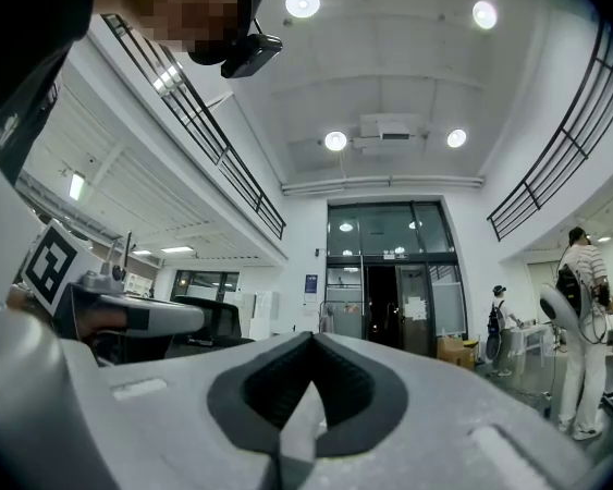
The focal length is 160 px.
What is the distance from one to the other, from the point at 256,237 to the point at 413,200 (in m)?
4.774

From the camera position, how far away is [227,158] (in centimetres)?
257.2

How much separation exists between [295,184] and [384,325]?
467.8cm

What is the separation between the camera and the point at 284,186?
4971 mm

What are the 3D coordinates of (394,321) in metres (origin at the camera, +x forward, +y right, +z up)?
(3.434, 2.137, -1.857)

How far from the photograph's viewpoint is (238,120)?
3029 mm

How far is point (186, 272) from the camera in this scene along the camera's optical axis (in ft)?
17.490

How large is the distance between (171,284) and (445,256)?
29.660 ft

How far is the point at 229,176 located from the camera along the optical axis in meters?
2.829

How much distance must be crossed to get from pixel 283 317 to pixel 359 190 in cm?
423.7

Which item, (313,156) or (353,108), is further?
(313,156)

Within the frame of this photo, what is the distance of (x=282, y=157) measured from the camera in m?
4.895

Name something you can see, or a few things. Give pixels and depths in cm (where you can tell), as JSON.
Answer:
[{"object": "blue sign", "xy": [311, 284], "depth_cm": 394.9}, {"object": "glass doors", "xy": [393, 295]}]

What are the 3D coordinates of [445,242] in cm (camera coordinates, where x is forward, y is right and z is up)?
(388.8, 404.8, 11.4)

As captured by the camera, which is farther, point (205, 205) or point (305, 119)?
point (305, 119)

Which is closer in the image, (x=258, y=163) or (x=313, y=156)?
(x=258, y=163)

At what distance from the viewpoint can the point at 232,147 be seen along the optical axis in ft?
8.728

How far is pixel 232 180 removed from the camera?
2.948m
